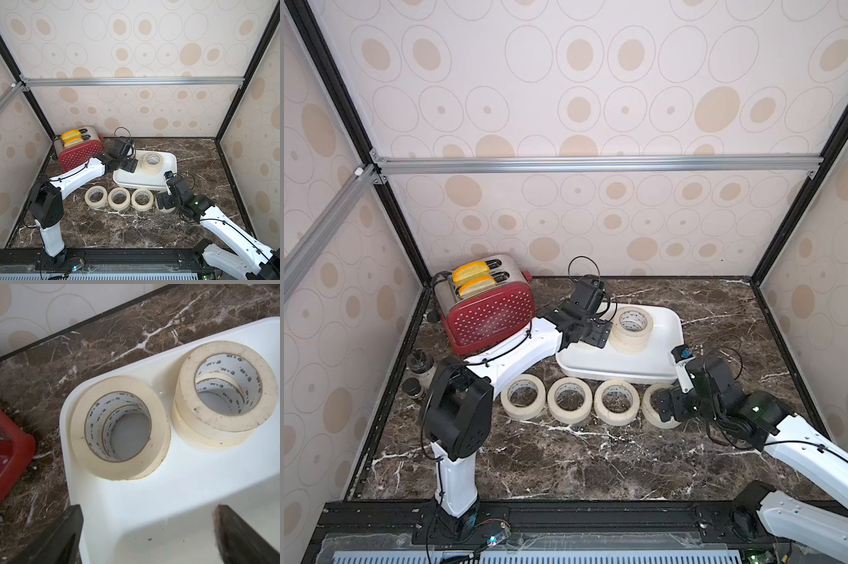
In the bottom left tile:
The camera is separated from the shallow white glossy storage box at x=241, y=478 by 22 centimeters.
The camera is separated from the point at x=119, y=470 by 18 centimeters.
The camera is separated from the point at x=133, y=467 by 18 centimeters.
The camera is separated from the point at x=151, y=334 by 31 centimeters.
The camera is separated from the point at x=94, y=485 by 22 centimeters.
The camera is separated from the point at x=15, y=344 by 35 centimeters.
